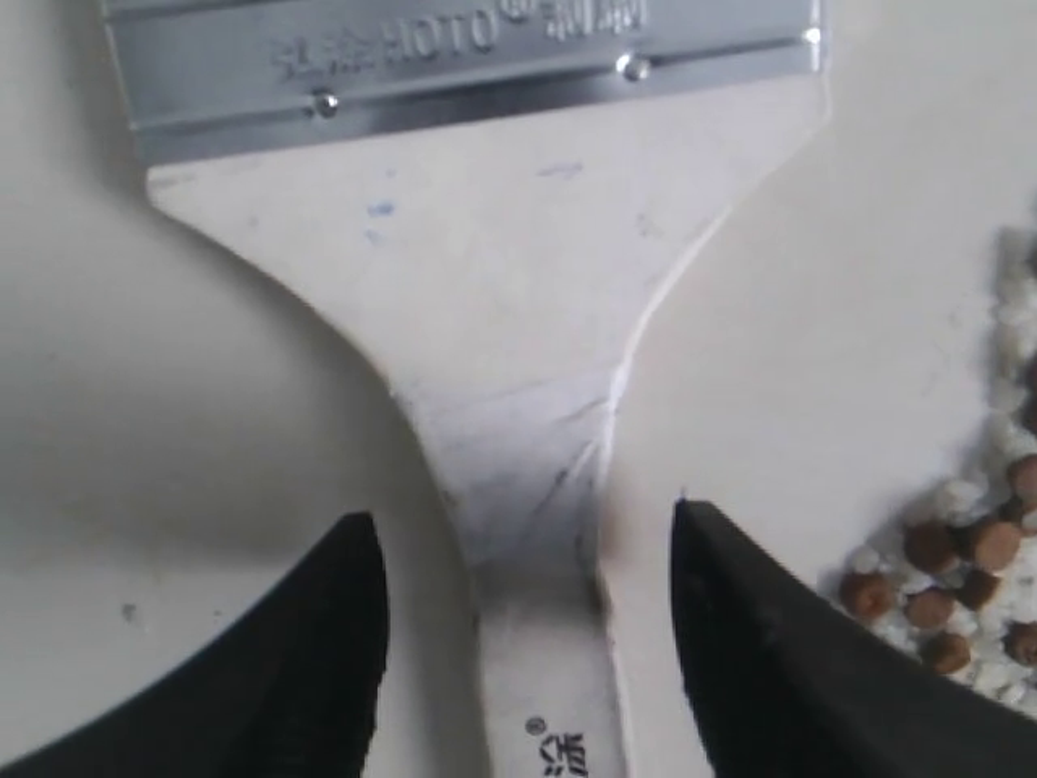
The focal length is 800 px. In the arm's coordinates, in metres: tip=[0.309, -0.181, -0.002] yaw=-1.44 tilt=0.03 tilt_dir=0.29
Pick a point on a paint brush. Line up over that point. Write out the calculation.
Paint brush: at (486, 292)
Going straight down, the gripper lands at: (526, 557)
Error right in the picture ≈ -0.006 m
Error up in the picture ≈ 0.040 m
Picture right, in the arm's axes = (cos(yaw), sin(yaw)) = (cos(-1.44), sin(-1.44)) = (0.130, -0.991)
Picture up, in the arm's axes = (-sin(yaw), cos(yaw)) = (0.991, 0.130)
Move = error right * picture right + error up * picture up = -0.006 * (0.130, -0.991) + 0.040 * (0.991, 0.130) = (0.039, 0.011) m
Target = tip + move = (0.309, -0.181) + (0.039, 0.011) = (0.348, -0.170) m
Length of the move = sqrt(0.039^2 + 0.011^2) = 0.041 m
Lined up before the move (within 0.02 m)? 0.041 >= 0.02, so no
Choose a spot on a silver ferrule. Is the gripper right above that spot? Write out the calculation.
Silver ferrule: at (469, 67)
Going straight down, the gripper lands at: (526, 557)
Error right in the picture ≈ -0.008 m
Error up in the picture ≈ 0.070 m
Picture right, in the arm's axes = (cos(yaw), sin(yaw)) = (cos(-1.44), sin(-1.44)) = (0.130, -0.991)
Picture up, in the arm's axes = (-sin(yaw), cos(yaw)) = (0.991, 0.130)
Move = error right * picture right + error up * picture up = -0.008 * (0.130, -0.991) + 0.070 * (0.991, 0.130) = (0.068, 0.017) m
Target = tip + move = (0.309, -0.181) + (0.068, 0.017) = (0.377, -0.164) m
Length of the move = sqrt(0.068^2 + 0.017^2) = 0.070 m
Lined up (within 0.02 m)? 0.070 >= 0.02, so no
